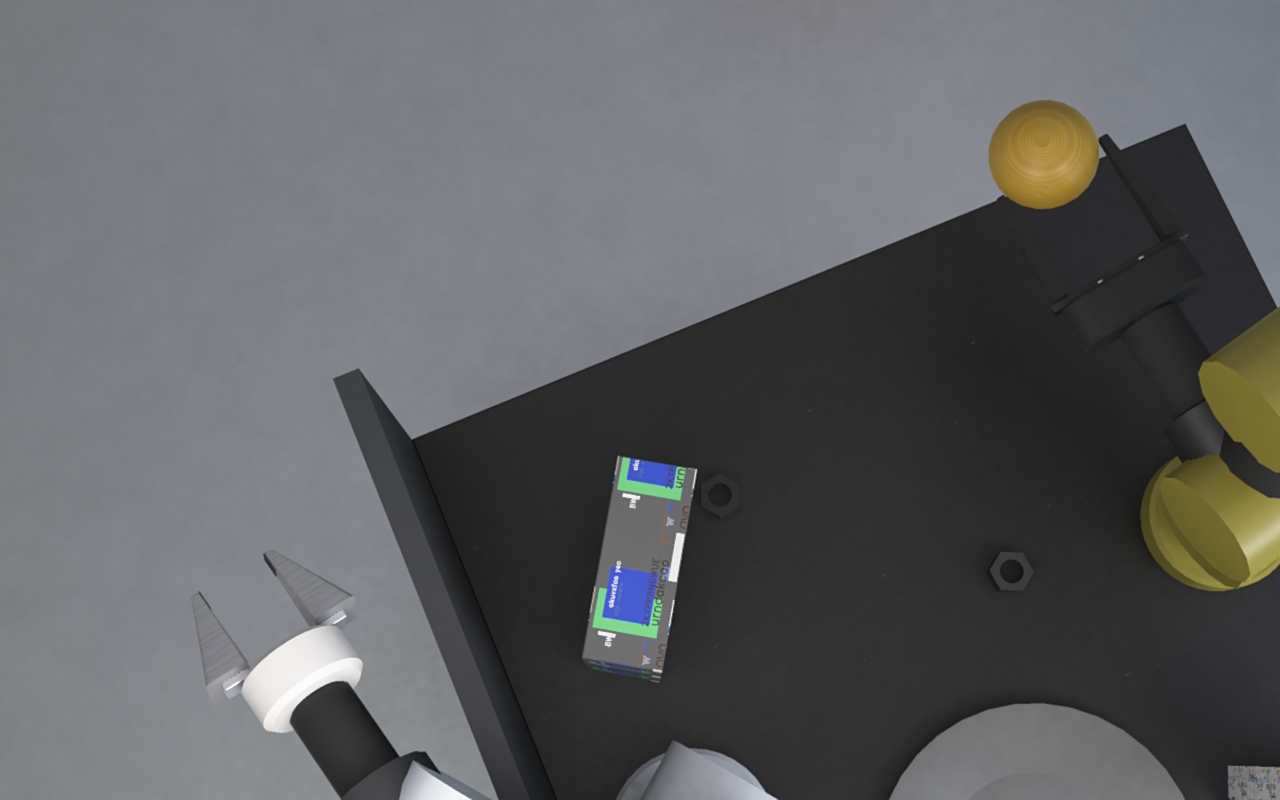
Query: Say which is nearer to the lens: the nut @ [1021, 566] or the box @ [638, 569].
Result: the box
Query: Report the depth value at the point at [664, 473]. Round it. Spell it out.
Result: one hundred thirty-two centimetres
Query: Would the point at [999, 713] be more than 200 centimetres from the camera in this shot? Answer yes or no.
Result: no
